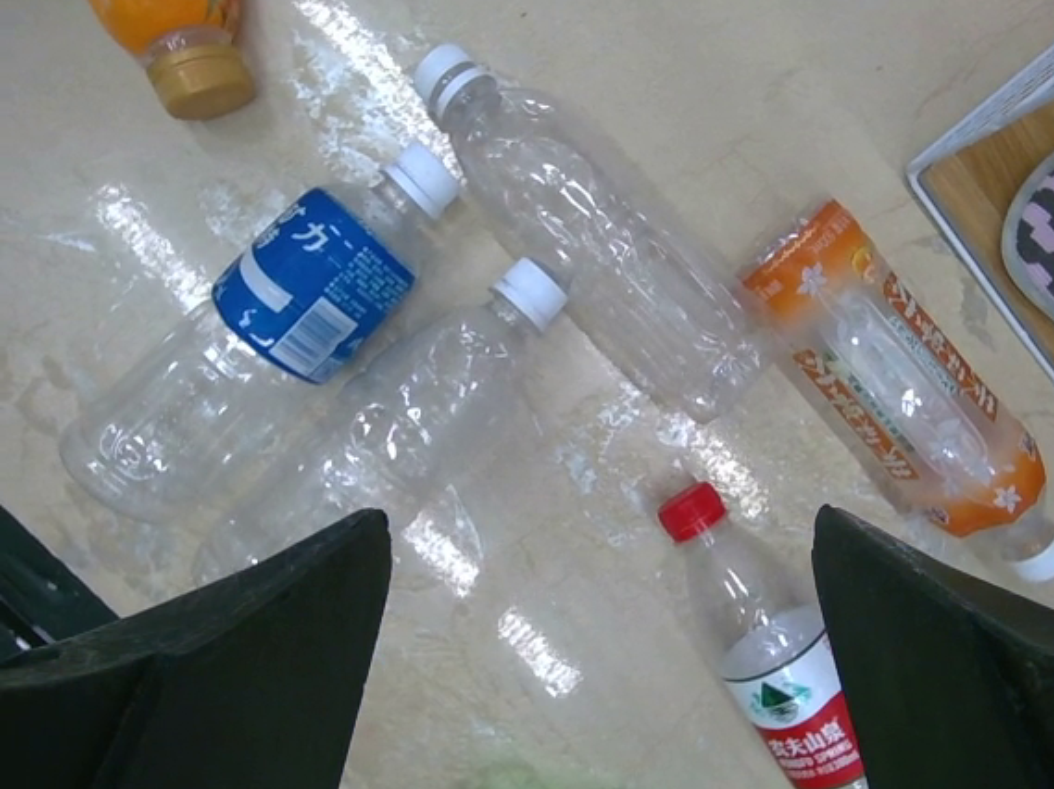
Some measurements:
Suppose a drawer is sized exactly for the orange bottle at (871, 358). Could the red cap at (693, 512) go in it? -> yes
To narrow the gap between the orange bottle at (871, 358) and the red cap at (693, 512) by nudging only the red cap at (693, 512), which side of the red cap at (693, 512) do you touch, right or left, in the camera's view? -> left
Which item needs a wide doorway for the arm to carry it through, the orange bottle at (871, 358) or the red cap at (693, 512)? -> the orange bottle
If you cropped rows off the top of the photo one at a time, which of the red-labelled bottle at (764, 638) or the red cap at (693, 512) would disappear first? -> the red cap
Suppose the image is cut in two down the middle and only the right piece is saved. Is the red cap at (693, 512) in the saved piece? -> yes
